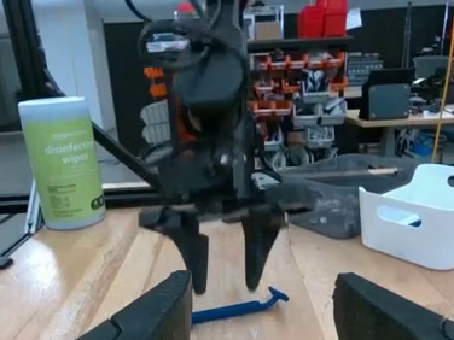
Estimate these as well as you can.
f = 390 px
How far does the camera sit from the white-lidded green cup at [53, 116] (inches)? 23.1 inches.
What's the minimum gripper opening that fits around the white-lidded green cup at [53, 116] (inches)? 3.9 inches.
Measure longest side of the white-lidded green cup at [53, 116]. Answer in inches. 8.1 inches.
